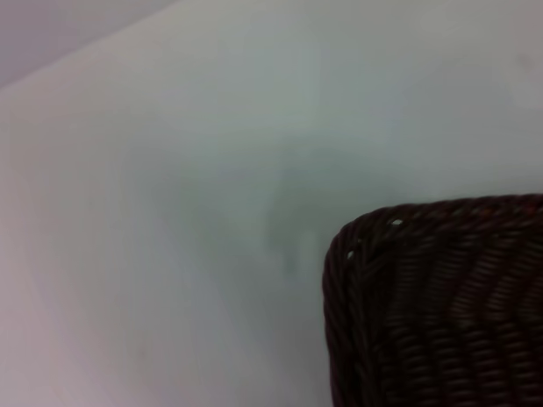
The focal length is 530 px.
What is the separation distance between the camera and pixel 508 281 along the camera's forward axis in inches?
12.65

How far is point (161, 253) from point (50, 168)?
11.7 cm

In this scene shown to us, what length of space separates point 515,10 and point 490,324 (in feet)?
0.880

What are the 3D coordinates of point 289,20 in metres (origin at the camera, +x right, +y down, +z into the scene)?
(0.016, -0.155, 0.455)

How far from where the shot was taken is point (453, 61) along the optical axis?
1.383 feet

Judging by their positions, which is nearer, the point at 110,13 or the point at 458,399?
the point at 458,399

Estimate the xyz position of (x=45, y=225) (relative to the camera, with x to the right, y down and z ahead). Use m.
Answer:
(-0.163, 0.016, 0.388)

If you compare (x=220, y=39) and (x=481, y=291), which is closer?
(x=481, y=291)

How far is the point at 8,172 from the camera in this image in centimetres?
41.2

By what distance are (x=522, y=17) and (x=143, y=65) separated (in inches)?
12.26

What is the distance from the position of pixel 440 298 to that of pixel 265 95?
201 mm

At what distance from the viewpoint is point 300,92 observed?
0.418 m

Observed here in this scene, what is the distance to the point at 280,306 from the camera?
352 millimetres

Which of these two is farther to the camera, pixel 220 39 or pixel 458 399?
pixel 220 39

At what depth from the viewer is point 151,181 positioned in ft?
1.290

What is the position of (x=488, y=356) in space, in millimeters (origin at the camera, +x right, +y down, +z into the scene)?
(128, 91, 320)

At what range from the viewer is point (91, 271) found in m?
0.369

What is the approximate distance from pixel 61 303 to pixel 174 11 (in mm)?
266

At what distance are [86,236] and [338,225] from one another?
0.178 metres

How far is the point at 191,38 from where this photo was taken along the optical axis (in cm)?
45.5

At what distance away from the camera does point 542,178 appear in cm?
37.4
